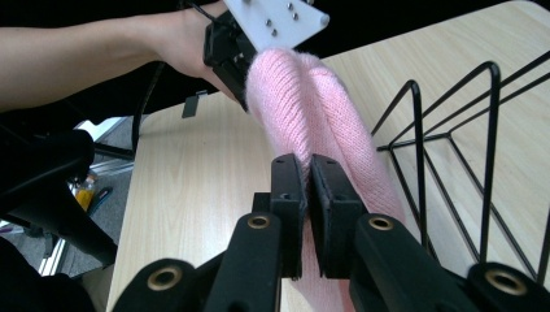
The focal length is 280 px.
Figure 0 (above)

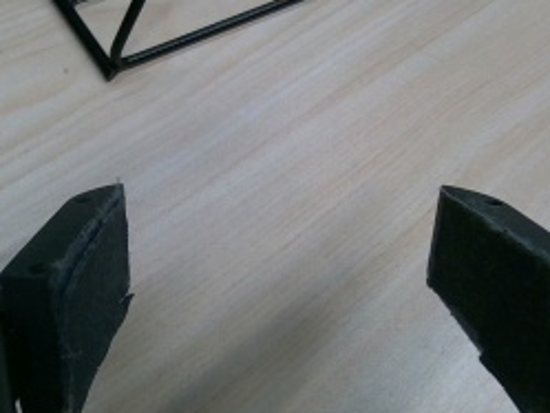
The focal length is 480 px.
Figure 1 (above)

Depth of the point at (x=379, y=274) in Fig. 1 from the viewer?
14.0 cm.

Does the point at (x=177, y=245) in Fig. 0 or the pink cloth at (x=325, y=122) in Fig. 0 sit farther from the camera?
The point at (x=177, y=245) in Fig. 0.

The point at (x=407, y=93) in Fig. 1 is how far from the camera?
17.3 cm.

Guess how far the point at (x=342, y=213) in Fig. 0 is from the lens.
7.4 cm.

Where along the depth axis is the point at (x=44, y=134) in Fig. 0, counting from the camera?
116.7 cm.

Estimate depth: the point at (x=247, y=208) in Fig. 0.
31.2 cm.

